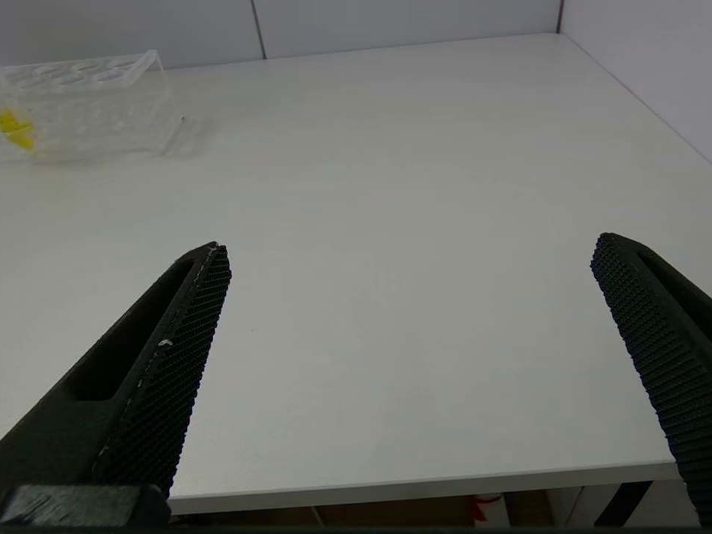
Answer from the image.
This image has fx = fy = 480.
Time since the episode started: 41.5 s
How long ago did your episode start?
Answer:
41.5 s ago
Of the two, the spot located at (7,123) and the spot at (280,88), which one is farther back?
Answer:
The spot at (280,88).
Give the depth of the spot at (673,307) relative to the camera.
Answer:
Around 3.5 inches.
From this vantage point, how far off is the rack located at (80,104)?
Answer:
Around 18.8 inches.
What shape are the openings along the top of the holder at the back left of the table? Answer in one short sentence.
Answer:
The openings are round.
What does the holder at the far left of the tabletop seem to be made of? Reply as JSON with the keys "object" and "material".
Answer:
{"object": "holder", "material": "clear plastic"}
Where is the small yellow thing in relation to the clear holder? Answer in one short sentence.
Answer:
The yellow thing is at the left end of the clear holder, in or right behind it.
Which is farther away in this picture, the spot at (437,64) or the spot at (314,133)?
Answer:
The spot at (437,64).
